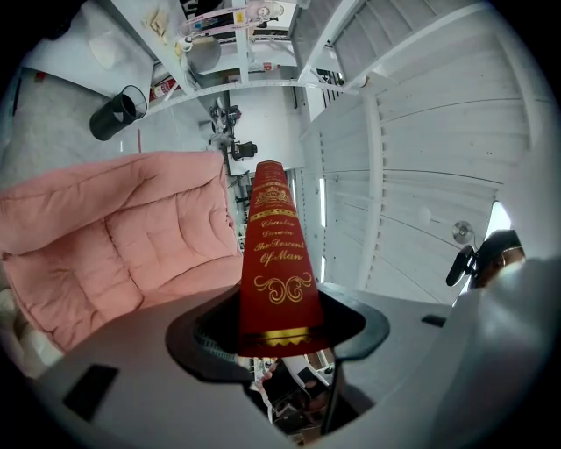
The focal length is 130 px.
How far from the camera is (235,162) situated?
13.411ft

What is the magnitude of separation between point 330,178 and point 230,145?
10.361 ft

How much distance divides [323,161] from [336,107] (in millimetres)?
1562

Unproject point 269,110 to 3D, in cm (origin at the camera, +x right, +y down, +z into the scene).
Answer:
(-34.0, -372.0, 362.5)

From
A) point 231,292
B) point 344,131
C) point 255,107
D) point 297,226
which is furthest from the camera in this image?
point 255,107

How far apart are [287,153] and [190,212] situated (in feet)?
15.017

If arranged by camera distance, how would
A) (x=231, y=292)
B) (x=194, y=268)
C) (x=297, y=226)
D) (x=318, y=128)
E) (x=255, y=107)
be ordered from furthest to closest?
(x=255, y=107), (x=318, y=128), (x=194, y=268), (x=297, y=226), (x=231, y=292)

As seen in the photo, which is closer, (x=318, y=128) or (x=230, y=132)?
(x=318, y=128)

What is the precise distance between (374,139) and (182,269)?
2.536 m

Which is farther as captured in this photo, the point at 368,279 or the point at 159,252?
the point at 368,279

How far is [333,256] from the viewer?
383.7 centimetres

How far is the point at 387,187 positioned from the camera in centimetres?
166.6

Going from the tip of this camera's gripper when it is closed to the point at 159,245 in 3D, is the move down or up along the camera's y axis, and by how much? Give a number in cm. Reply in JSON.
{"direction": "down", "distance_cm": 4.3}

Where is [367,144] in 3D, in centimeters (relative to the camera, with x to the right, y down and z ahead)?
(151.1, -133.6, 183.9)

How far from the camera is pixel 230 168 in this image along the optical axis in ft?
13.531

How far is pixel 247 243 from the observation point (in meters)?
0.113

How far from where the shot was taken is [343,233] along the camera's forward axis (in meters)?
3.175

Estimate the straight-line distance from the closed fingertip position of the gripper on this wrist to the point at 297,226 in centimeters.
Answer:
5.1

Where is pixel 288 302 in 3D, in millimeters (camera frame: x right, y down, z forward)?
(6, 56, 84)

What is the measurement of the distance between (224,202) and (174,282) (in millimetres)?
427

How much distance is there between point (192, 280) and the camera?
0.493 metres

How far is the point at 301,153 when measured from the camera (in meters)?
4.426

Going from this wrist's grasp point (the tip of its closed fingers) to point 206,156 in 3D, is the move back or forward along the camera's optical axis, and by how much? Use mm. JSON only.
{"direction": "forward", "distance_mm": 332}

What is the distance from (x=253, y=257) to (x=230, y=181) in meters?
4.681

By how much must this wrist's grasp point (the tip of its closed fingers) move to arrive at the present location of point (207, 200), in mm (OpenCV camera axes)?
(-312, -143, 401)

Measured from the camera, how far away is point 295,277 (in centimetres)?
9.4

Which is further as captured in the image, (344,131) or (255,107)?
(255,107)
